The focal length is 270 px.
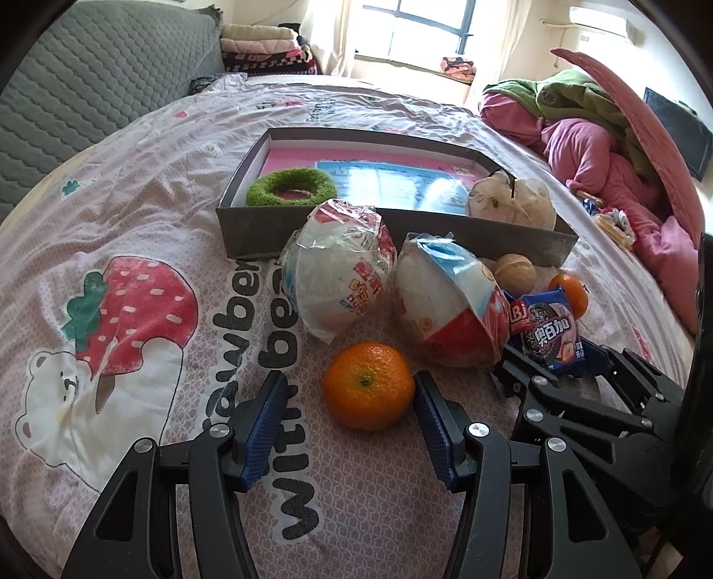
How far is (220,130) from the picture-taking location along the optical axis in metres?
0.33

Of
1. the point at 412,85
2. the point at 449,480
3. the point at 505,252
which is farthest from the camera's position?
the point at 412,85

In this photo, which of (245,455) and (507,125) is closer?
(245,455)

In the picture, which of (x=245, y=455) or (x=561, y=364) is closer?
(x=245, y=455)

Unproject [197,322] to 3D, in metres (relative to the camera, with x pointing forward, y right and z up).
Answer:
(0.127, -0.081, -0.009)

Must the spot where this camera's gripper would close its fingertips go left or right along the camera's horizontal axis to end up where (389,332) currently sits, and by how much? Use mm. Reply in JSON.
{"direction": "right", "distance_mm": 20}

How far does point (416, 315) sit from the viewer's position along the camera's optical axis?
0.387 feet

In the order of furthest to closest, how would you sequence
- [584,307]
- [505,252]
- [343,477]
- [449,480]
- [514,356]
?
1. [505,252]
2. [584,307]
3. [514,356]
4. [343,477]
5. [449,480]

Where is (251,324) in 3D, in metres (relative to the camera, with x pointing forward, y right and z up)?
(0.136, -0.052, -0.010)

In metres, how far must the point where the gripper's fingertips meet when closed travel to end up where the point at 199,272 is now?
0.11

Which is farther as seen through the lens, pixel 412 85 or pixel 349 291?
pixel 412 85

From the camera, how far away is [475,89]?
6.646ft

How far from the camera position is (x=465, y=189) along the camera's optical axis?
0.28m

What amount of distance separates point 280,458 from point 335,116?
1.820ft

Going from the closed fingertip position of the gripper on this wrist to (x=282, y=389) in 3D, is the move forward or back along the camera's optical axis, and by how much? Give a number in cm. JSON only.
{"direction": "back", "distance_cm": 2.2}

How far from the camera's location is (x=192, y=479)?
0.05 m

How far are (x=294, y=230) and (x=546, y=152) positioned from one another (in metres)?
0.89

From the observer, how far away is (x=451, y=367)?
0.14m

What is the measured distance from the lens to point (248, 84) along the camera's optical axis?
0.71 m

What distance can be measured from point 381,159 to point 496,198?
0.538 feet

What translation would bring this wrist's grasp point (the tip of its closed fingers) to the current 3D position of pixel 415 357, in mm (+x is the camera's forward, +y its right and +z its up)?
(6, 32, 8)

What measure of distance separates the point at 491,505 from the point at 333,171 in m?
0.29

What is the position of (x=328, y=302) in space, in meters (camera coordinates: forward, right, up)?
(0.109, -0.010, 0.001)

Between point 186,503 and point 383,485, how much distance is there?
0.08 m

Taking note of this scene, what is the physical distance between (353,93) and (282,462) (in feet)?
2.91

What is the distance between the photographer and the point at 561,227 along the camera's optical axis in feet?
0.70

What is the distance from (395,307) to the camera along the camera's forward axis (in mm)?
130
